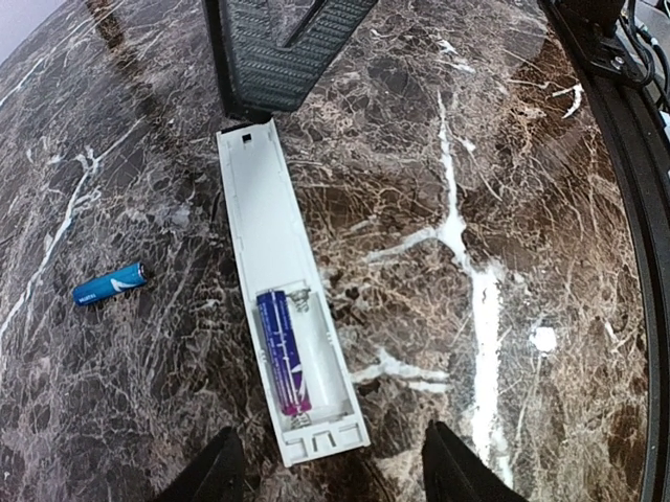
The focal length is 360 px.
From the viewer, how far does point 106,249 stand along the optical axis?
0.168 m

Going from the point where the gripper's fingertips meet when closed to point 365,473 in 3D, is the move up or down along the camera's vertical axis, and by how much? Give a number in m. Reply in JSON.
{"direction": "down", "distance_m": 0.029}

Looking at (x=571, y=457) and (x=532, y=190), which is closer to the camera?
(x=571, y=457)

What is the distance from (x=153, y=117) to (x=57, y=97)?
0.145m

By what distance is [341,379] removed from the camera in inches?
4.51

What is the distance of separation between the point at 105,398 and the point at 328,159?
16.1 cm

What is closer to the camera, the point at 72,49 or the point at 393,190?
the point at 393,190

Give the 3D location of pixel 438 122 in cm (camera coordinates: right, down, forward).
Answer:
(6.4, -7.4, 19.0)

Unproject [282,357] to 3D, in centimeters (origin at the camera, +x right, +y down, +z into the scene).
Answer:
(-1.5, 3.5, 11.5)

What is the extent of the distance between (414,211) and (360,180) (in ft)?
0.101

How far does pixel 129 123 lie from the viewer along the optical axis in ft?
0.690

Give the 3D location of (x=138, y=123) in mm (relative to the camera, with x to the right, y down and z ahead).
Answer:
(-126, -87, 209)

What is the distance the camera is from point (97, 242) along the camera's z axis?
0.170 meters

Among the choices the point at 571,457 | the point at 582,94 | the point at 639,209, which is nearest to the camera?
the point at 571,457

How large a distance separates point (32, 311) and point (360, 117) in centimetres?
21.9

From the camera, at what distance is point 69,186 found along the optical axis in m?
0.191

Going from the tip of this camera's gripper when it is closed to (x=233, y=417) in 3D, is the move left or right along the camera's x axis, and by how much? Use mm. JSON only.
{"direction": "left", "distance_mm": 39}

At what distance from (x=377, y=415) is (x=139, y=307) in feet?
0.380

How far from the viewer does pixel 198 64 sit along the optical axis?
0.233 meters

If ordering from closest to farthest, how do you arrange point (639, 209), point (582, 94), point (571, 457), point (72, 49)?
point (571, 457)
point (639, 209)
point (582, 94)
point (72, 49)

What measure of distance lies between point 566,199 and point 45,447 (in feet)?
0.986

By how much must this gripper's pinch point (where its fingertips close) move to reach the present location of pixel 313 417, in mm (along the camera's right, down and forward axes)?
(-7, 0, 17)

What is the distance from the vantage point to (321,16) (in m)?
0.071

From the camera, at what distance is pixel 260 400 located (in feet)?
0.435

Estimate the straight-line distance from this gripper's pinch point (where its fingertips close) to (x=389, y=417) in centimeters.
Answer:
4.2

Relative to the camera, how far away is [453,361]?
0.441 feet

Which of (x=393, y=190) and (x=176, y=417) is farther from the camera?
(x=393, y=190)
